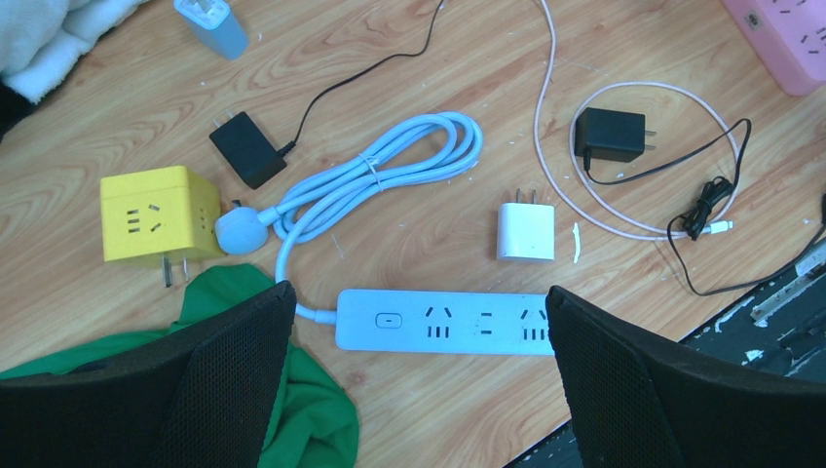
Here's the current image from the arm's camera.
If a person looks straight into the lens, is the long white plastic power strip on their right side relative to the black adapter?
no
For a person standing opposite the camera and facing it, which side of the yellow cube socket is the long white plastic power strip on from their point of view, left or right?
left
Scanning the image from right to left, would you reach the black adapter after or before the gripper?
after
